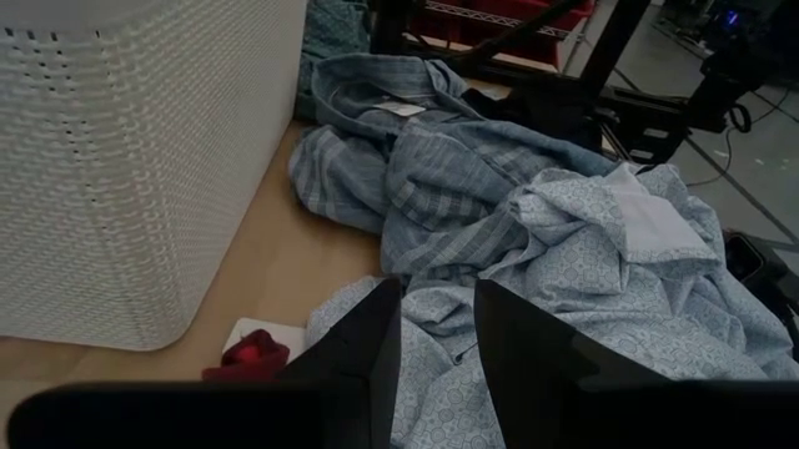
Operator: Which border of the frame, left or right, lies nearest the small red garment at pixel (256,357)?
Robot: left
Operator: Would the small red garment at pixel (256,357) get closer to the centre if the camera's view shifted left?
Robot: yes
